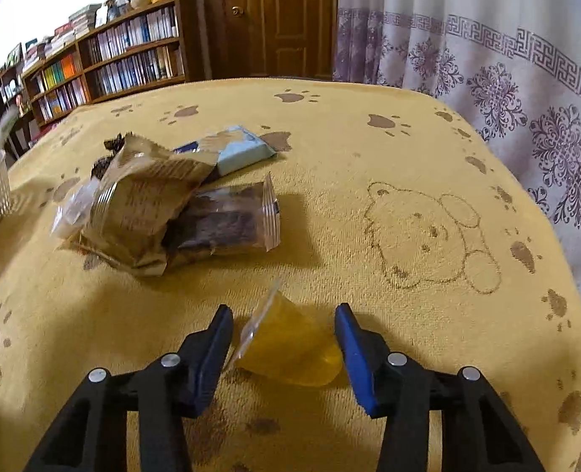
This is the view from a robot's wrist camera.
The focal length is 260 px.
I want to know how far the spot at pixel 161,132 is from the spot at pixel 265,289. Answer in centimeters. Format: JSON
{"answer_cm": 25.4}
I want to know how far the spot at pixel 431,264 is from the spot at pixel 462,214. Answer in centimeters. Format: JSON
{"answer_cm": 6.8}
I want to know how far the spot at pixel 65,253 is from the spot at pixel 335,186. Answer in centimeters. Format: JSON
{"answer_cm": 22.7}
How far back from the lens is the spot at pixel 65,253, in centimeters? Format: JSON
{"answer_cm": 15.2}
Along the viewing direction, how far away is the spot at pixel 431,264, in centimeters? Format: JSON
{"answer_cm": 14.5}
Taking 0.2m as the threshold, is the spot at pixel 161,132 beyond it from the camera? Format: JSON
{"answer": true}
